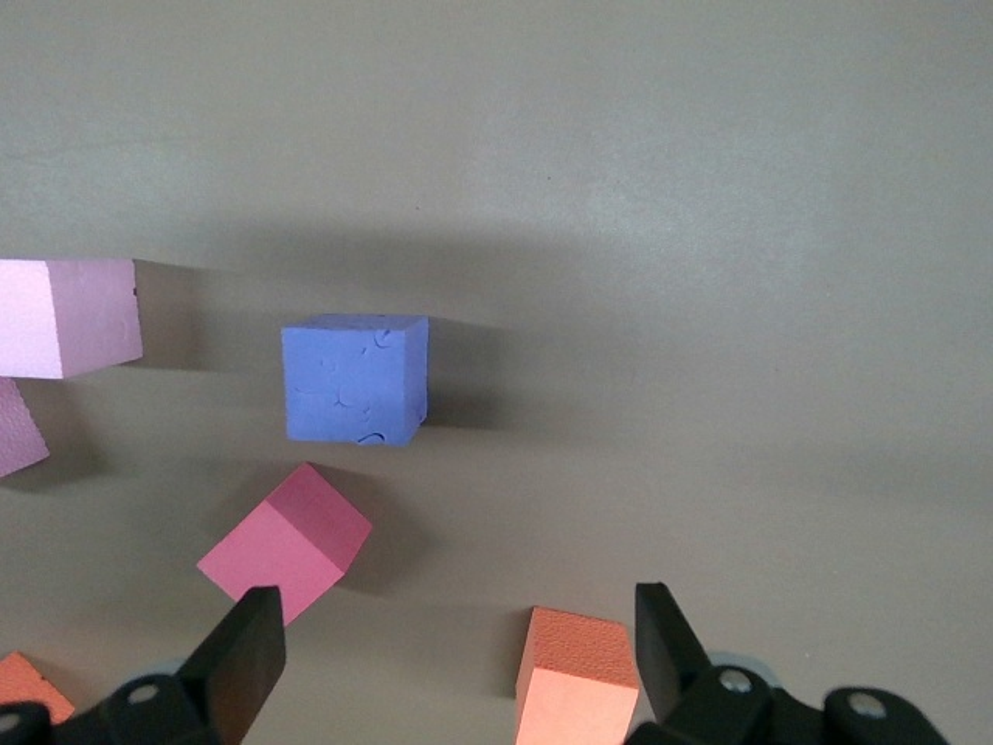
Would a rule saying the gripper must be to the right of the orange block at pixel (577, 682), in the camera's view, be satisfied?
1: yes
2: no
2
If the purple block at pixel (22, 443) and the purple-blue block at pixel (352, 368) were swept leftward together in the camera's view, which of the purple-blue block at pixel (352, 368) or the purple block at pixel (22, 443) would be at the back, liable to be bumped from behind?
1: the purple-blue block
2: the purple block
1
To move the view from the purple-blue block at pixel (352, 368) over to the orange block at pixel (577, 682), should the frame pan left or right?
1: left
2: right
2
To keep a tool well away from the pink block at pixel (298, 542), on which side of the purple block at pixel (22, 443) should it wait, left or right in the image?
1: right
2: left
2
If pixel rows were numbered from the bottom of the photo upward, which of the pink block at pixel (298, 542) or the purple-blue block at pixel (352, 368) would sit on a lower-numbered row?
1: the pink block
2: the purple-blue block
1
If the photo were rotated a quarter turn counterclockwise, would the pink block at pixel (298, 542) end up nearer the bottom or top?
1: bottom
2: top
1
